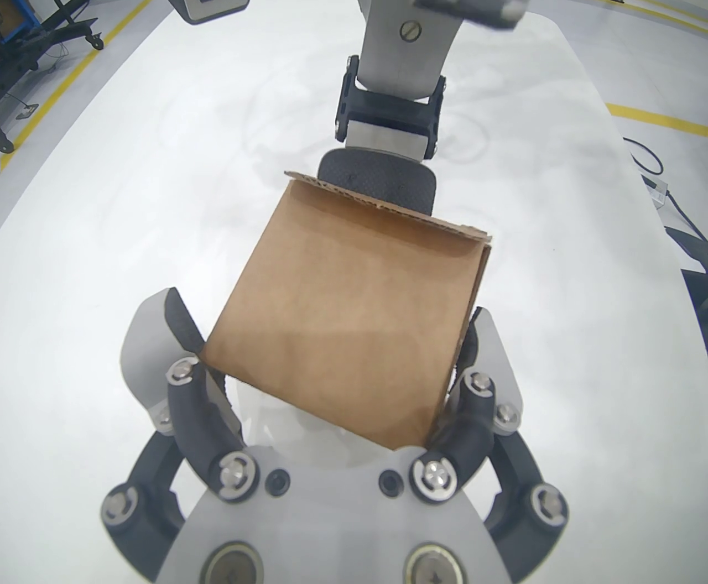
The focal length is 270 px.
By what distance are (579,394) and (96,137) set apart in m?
0.468

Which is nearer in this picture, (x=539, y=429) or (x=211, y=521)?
(x=211, y=521)

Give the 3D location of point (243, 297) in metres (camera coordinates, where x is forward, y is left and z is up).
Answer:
(0.098, 0.035, 0.000)

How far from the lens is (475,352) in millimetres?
95

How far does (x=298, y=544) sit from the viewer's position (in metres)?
0.047

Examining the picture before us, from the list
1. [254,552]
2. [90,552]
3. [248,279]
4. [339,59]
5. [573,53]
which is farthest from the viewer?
[573,53]

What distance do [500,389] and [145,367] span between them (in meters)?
0.113

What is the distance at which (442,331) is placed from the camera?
0.094 metres

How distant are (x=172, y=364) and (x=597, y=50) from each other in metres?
2.555

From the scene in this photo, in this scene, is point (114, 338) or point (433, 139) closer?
point (433, 139)

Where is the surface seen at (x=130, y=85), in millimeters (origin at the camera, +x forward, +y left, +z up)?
(283, 241, 245)

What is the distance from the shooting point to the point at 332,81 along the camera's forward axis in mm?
281

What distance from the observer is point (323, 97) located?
0.270 metres

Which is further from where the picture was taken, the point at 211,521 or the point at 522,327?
the point at 522,327

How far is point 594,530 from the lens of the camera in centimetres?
13.0

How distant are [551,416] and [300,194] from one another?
0.639 ft

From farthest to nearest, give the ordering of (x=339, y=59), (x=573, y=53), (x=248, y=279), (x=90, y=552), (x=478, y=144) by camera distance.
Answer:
(x=573, y=53)
(x=339, y=59)
(x=478, y=144)
(x=90, y=552)
(x=248, y=279)

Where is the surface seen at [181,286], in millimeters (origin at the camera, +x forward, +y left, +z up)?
(188, 113, 7)

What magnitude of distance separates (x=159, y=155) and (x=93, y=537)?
29.1 cm

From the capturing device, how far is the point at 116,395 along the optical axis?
0.159 metres

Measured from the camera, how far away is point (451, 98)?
0.275m

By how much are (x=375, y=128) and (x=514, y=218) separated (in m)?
0.153

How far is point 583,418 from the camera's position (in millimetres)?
155
